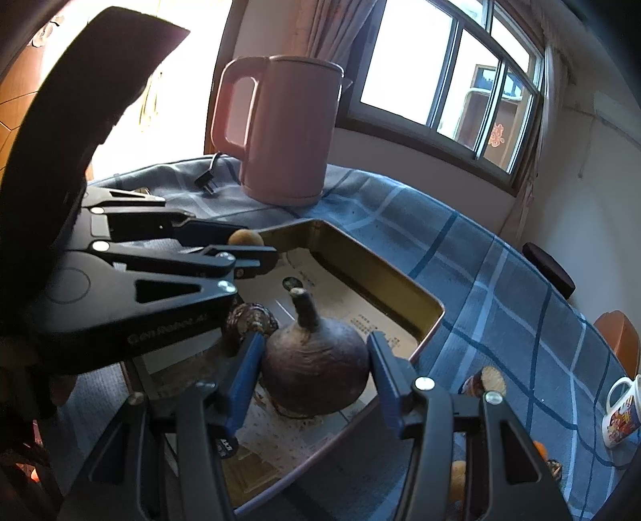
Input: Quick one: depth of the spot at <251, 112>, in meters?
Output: around 0.296 m
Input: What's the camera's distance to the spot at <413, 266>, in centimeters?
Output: around 29.5 cm
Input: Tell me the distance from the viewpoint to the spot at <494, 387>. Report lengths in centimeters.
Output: around 13.5 cm
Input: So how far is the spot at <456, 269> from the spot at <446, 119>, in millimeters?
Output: around 1445 mm
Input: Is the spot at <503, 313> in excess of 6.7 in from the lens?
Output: yes
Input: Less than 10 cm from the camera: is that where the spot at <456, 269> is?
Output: no
